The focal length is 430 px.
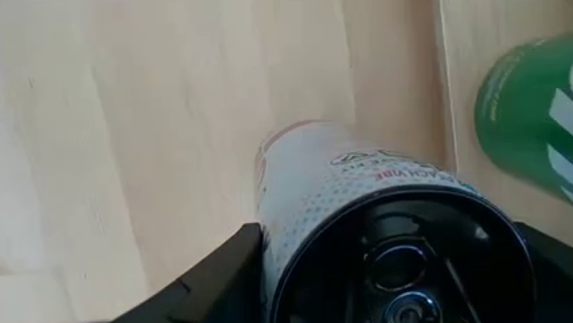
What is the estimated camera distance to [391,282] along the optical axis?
0.266 feet

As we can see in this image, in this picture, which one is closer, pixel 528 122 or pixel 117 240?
pixel 528 122

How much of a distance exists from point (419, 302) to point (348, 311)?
14 millimetres

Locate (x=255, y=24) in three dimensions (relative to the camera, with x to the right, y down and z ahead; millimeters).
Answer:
(-16, -75, 244)

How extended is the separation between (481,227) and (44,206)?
0.257 metres

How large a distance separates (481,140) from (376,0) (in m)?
0.100

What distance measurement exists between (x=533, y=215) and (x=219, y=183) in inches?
6.78

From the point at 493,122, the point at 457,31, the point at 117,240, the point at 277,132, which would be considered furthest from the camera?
the point at 117,240

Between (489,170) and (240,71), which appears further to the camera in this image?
(240,71)

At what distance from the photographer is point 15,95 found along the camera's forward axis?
0.258 metres

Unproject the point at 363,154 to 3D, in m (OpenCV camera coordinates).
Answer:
(0.019, -0.002, 0.105)

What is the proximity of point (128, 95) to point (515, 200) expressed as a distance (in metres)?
0.214

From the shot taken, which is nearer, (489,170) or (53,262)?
(489,170)

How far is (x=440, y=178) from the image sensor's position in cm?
8.3

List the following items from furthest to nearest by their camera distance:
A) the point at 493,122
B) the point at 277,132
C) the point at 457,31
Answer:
the point at 277,132 > the point at 457,31 > the point at 493,122

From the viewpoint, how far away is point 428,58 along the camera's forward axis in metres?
0.240

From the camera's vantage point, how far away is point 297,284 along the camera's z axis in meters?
0.079

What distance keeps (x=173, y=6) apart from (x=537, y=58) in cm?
18.5

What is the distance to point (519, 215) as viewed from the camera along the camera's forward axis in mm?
203

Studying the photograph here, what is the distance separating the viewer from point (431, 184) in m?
0.079

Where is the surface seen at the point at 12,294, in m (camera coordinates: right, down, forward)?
(-0.163, 0.080, 0.277)

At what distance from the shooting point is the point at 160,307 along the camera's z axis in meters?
0.070

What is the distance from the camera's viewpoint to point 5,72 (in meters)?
0.256
